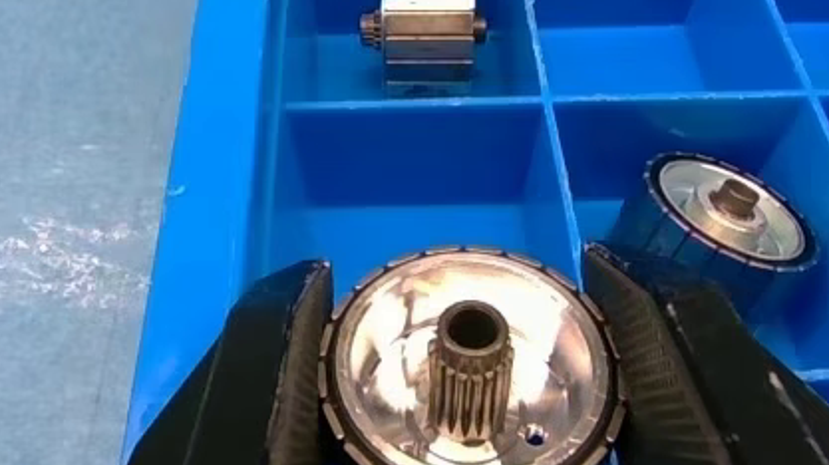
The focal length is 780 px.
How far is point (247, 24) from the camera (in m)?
0.144
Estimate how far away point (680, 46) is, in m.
0.204
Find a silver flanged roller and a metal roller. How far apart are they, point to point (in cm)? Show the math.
Silver flanged roller: pixel (472, 392), depth ≈ 8.8 cm
Metal roller: pixel (702, 213), depth ≈ 14.5 cm
Offset in the image plane ≈ 5.3 cm
Depth offset = 14.5 − 8.8 = 5.7 cm
Straight-line distance = √(offset in the image plane² + depth offset²) = √(5.3² + 5.7²) = 7.8 cm
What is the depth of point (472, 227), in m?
0.171
